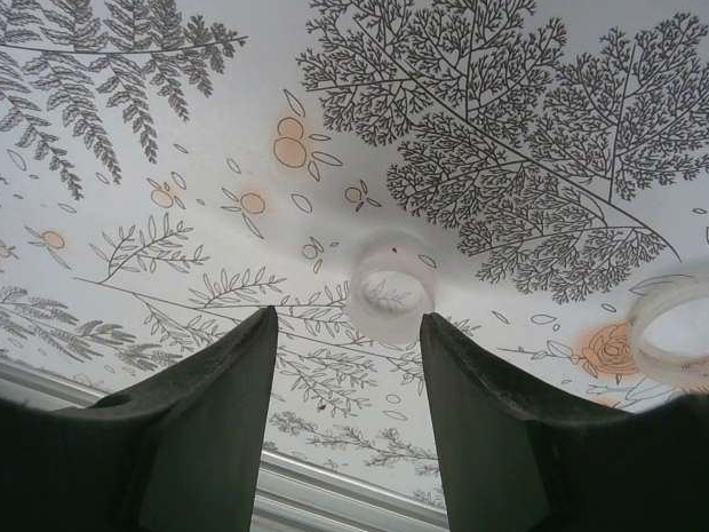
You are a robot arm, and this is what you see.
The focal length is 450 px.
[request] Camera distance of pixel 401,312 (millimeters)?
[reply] about 174 millimeters
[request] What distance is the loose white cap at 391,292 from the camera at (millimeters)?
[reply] about 169 millimeters
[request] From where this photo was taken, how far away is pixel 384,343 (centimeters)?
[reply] about 18.4 centimeters
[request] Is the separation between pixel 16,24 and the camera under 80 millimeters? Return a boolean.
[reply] false
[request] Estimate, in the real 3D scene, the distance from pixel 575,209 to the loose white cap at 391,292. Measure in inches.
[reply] about 2.7 inches
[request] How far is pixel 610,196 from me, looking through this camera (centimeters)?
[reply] about 13.7 centimeters
